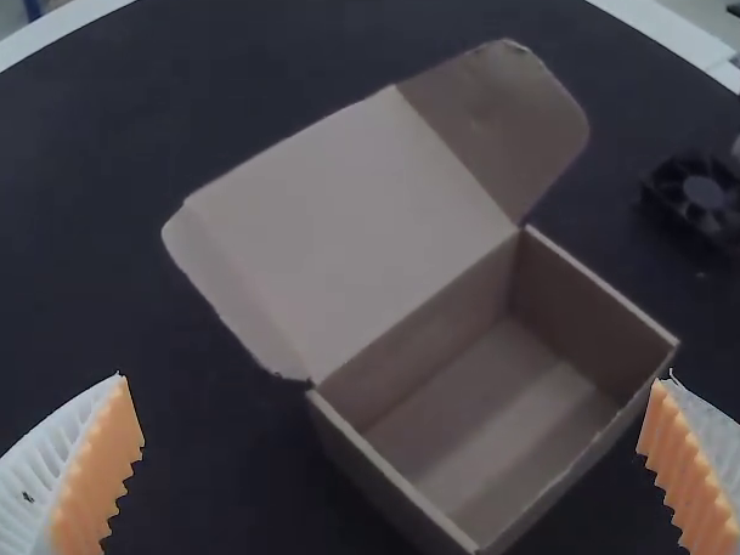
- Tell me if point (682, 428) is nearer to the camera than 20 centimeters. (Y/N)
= Y
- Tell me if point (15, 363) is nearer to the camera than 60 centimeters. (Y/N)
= Y
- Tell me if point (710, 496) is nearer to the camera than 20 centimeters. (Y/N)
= Y
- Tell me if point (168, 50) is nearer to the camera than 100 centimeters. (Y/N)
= Y
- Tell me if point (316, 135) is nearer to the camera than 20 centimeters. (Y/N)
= N
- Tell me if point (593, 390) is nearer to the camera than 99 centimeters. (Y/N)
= Y
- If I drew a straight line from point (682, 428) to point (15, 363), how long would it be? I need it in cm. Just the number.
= 50.2
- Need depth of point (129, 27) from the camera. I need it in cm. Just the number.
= 79.6
